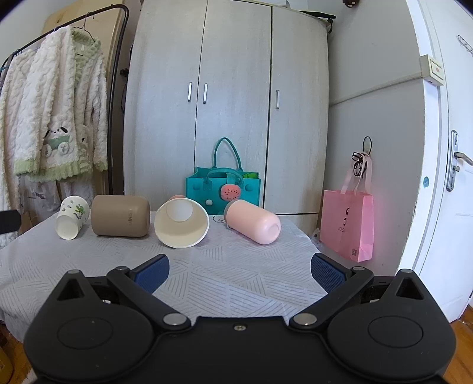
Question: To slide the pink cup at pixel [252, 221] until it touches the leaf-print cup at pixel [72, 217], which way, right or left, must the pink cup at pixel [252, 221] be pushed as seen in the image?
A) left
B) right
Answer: A

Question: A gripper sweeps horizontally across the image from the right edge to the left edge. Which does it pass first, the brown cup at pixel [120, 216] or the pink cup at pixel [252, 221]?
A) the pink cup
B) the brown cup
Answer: A

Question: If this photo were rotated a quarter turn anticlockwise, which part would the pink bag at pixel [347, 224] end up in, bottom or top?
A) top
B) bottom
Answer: A

